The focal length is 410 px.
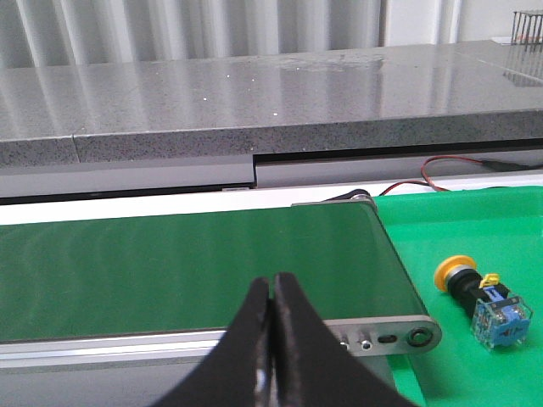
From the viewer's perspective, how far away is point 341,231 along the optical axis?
12.75 inches

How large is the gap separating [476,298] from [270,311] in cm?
25.3

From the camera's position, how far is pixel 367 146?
49.3cm

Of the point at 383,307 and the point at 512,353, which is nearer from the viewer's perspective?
the point at 383,307

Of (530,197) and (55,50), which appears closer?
(530,197)

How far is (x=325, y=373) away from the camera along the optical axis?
0.069m

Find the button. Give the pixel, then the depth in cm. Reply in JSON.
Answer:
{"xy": [484, 296], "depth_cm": 29.3}

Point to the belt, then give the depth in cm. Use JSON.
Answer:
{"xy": [196, 264], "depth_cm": 29.7}

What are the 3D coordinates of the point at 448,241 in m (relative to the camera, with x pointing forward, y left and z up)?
(0.403, -0.167, -0.045)

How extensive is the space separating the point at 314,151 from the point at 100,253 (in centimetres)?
27.8

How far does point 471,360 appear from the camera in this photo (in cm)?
27.9

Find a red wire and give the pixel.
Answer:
(423,169)

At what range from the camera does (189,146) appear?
1.621 ft

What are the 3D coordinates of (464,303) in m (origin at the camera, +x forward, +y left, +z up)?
(0.312, -0.142, -0.081)

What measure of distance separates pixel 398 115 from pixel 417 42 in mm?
562

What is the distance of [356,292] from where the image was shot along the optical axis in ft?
0.849

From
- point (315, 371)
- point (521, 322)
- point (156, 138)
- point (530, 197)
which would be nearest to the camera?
point (315, 371)

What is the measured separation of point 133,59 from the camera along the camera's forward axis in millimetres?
994

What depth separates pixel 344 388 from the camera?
6.4 centimetres

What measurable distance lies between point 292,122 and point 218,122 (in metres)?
0.091
